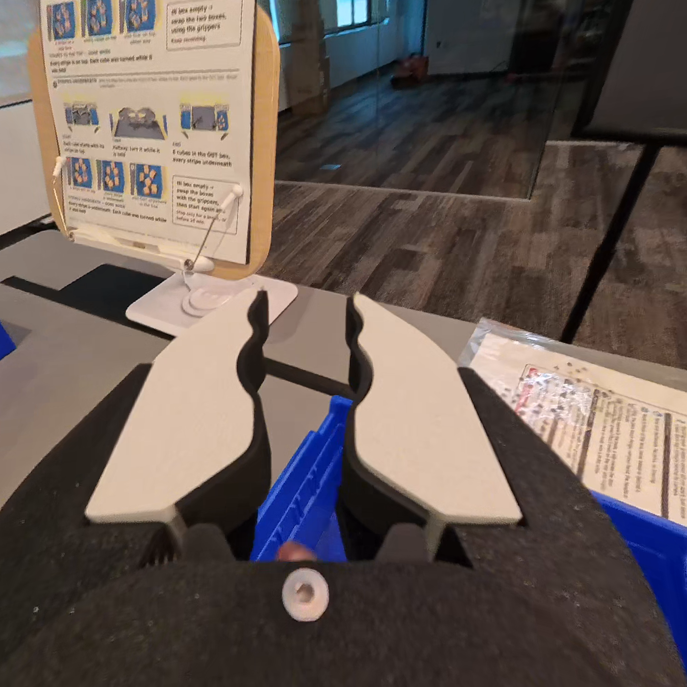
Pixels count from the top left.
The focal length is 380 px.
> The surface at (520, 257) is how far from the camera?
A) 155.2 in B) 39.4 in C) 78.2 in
C
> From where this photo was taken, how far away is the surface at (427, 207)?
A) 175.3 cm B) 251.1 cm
B
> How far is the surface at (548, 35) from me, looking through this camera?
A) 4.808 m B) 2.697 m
A
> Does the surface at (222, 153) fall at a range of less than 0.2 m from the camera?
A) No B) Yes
A
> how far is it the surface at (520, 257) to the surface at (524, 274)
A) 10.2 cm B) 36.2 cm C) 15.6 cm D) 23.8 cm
C
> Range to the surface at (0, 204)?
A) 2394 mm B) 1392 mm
A
